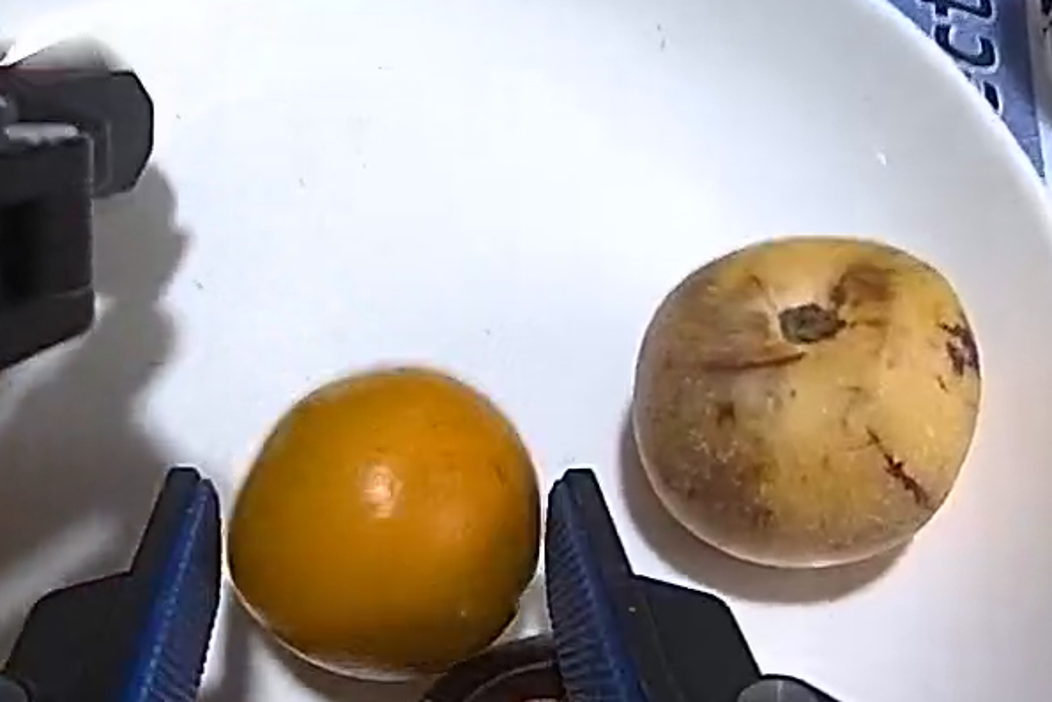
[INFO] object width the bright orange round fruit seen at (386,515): 3.4 cm
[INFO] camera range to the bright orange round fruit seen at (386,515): 10.9 cm
